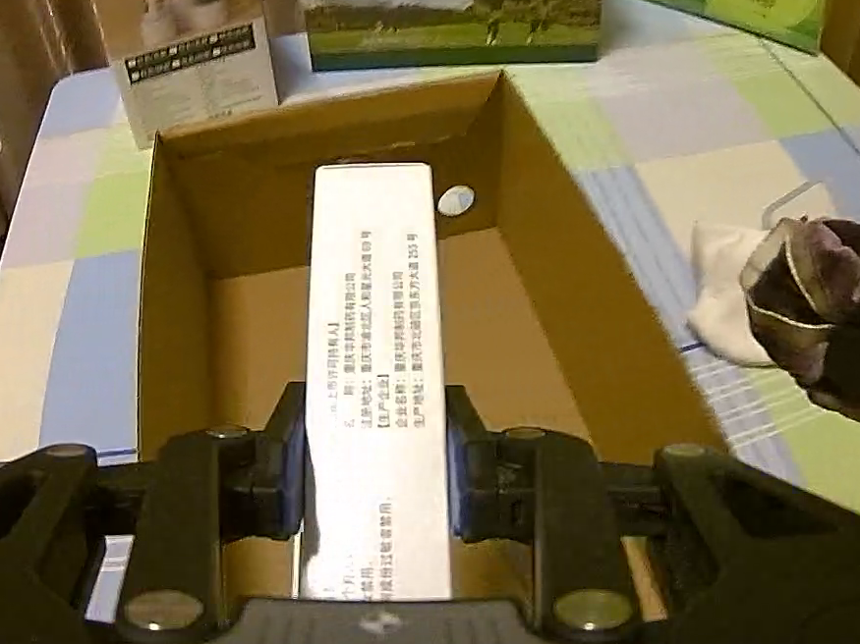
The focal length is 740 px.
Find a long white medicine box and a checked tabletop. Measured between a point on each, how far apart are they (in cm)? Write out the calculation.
Long white medicine box: pixel (372, 346), depth ~ 14.0 cm
Checked tabletop: pixel (744, 110), depth ~ 59.8 cm
Offset across the image ~ 35.2 cm
Depth offset = 59.8 - 14.0 = 45.8 cm
Distance = sqrt(offset across the image**2 + depth offset**2) = sqrt(35.2**2 + 45.8**2) = 57.8 cm
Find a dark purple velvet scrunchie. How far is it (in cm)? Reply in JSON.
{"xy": [842, 277], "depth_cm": 15.5}
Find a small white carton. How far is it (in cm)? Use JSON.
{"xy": [179, 12], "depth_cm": 54.6}
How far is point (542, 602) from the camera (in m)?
0.064
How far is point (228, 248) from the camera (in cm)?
47.8
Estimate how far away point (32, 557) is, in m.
0.065
